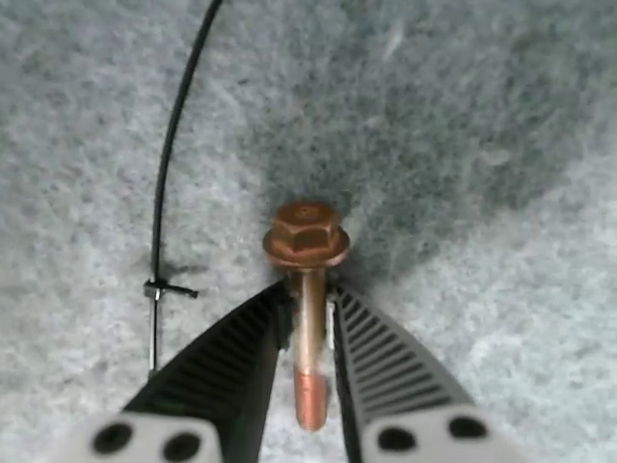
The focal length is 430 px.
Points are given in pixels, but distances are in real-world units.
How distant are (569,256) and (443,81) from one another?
5.2cm

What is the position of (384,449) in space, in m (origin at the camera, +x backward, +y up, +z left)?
(-0.071, -0.035, -0.012)

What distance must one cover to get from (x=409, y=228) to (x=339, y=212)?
0.017 m

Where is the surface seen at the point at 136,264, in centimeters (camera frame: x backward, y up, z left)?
(-11.3, -0.9, 4.5)

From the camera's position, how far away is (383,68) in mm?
91

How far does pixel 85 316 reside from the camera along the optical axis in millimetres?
121

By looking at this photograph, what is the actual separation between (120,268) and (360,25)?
8.2 cm

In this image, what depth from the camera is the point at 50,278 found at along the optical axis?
116mm

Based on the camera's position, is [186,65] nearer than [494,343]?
Yes

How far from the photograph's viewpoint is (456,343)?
0.118 m

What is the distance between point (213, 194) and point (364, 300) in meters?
0.045

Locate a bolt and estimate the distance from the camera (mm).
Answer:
(308,323), 111 mm

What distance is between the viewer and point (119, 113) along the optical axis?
0.097 metres

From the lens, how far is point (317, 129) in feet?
0.318

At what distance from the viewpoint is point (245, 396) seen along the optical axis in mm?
89

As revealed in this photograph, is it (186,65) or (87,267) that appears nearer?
(186,65)

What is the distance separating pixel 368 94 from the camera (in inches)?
3.68

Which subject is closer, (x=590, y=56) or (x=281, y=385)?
(x=590, y=56)
